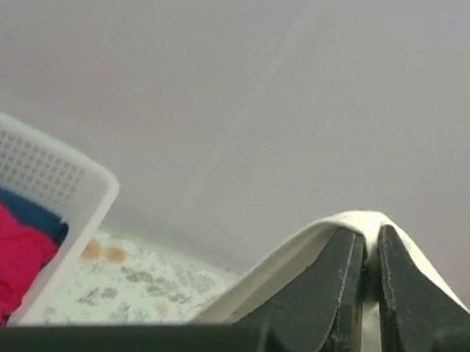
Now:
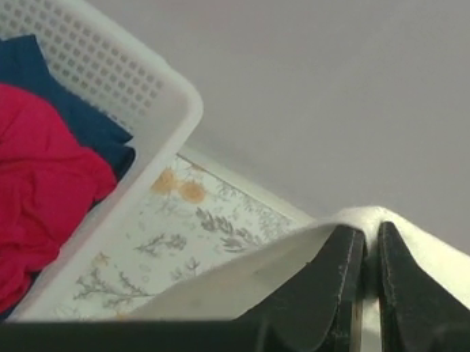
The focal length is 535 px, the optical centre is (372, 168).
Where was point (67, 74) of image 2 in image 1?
[2, 177]
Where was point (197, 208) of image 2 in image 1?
[121, 266]
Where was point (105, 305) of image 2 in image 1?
hidden
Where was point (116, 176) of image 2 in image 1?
[56, 245]
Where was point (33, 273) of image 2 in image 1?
[5, 316]
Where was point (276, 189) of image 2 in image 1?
[183, 245]
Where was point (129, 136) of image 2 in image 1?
[59, 217]
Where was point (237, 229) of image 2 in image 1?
[155, 278]
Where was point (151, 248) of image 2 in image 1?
[89, 299]
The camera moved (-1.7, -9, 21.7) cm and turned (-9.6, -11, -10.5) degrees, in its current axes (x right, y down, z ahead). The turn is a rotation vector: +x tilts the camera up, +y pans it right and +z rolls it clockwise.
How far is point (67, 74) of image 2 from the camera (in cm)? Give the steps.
In image 1: (2, 177)
Lens distortion: too large to triangulate
Depth by eye ≈ 54.0 cm
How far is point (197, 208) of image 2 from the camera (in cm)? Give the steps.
In image 1: (121, 266)
Lens distortion: small
With the camera's turn undone = (121, 266) rotated by (9.6, 11, 10.5) degrees = (234, 137)
Shift in y = 137 − 208 = -71 px
Pixels from centre = 137 − 168 = -31 px
Depth = (focal length × move down − pixels from centre × move ahead) ÷ shift = (535 × (-9) − (-31) × 21.7) ÷ (-71) = (-4815 − (-672.7)) ÷ (-71) = -4142.3 ÷ (-71) = 58.3 cm
